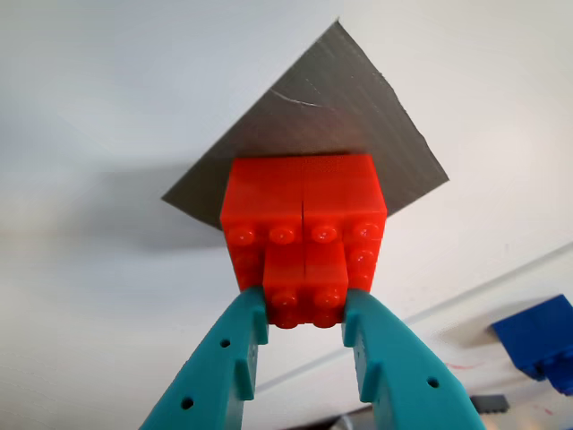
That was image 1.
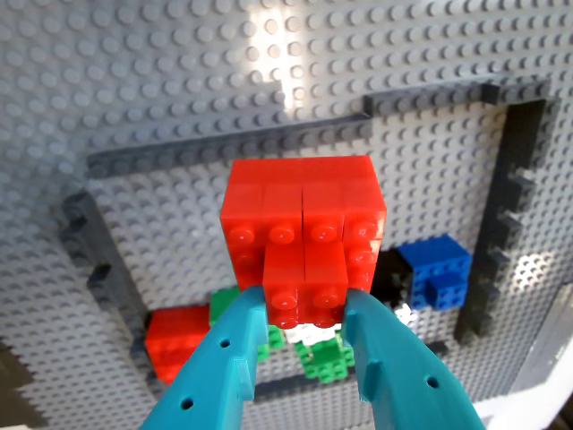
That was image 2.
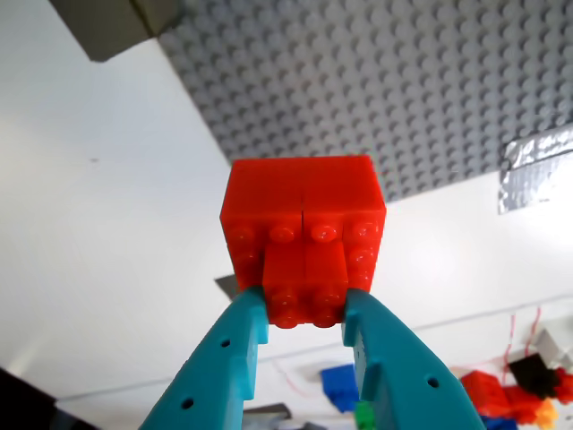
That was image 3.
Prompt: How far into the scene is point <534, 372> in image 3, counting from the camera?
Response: It's 0.247 meters away.

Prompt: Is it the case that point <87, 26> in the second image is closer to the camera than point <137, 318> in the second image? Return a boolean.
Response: True

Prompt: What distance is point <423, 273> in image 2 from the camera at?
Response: Estimated at 0.153 meters.

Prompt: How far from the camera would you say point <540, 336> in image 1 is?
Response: 0.126 meters or so.

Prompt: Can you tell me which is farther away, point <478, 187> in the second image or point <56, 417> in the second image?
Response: point <56, 417> in the second image

